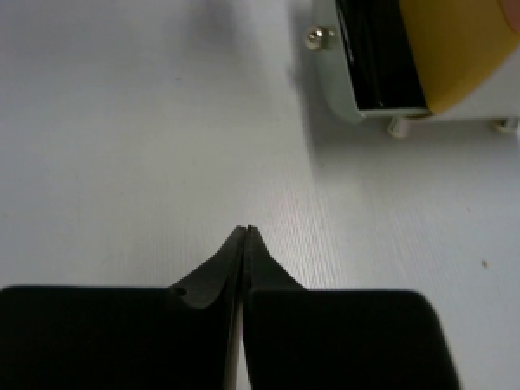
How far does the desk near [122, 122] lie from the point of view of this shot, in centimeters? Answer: From where the picture was taken, the desk near [122, 122] is about 33.9 centimeters away.
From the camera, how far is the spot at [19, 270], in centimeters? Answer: Measured from the camera, the spot at [19, 270] is 28.9 centimeters away.
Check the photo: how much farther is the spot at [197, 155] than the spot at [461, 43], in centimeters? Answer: Relative to the camera, the spot at [197, 155] is deeper than the spot at [461, 43] by 12.0 centimeters.
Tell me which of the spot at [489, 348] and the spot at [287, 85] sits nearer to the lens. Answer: Measured from the camera, the closer of the spot at [489, 348] and the spot at [287, 85] is the spot at [489, 348].
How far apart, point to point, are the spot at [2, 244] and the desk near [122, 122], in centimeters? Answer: In the real scene, the spot at [2, 244] and the desk near [122, 122] are separated by 16.3 centimeters, point to point.
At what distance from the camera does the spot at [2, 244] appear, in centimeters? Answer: The distance between the lens and the spot at [2, 244] is 29.5 centimeters.
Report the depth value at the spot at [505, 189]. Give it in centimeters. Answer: The spot at [505, 189] is at a depth of 33.9 centimeters.
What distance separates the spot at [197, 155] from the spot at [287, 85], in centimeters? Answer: The vector from the spot at [197, 155] to the spot at [287, 85] has a length of 13.2 centimeters.
